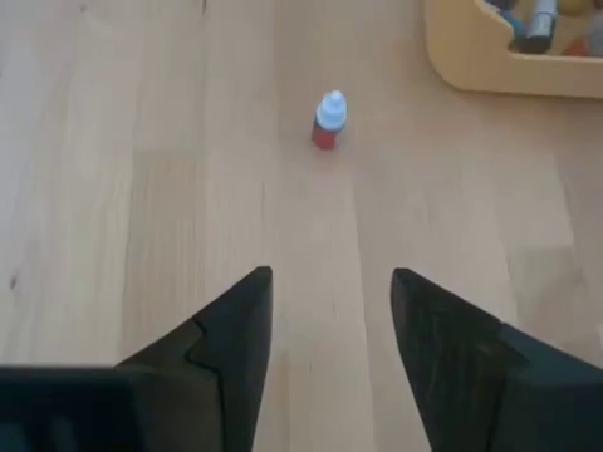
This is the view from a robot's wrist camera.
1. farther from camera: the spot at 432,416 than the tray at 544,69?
No
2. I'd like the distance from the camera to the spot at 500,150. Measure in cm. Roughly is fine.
It's about 27 cm away.
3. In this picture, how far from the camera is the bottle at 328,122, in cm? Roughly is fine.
It's about 24 cm away.
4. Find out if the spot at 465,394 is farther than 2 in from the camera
Yes
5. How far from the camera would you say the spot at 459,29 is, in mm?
The camera is 248 mm from the spot at 459,29.
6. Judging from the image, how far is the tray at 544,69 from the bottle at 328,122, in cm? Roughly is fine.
Straight line: 13 cm.
